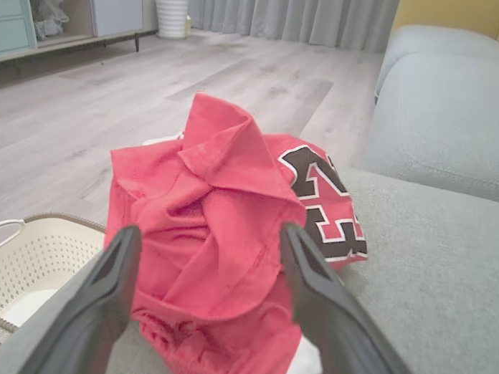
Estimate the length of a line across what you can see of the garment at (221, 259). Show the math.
True size ≈ 17.4 cm
Endpoints: (135, 319), (337, 179)
Size in the image = √((337 - 135)² + (319 - 179)²) = 246 px
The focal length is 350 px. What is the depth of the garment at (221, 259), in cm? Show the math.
Distance = focal length × true size / size in the image = 350 × 17.4 / 246 = 24.8 cm
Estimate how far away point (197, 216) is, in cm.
21.5
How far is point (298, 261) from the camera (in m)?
0.090
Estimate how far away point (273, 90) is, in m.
2.026
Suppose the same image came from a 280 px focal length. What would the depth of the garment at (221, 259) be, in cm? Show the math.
Distance = focal length × true size / size in the image = 280 × 17.4 / 246 = 19.8 cm
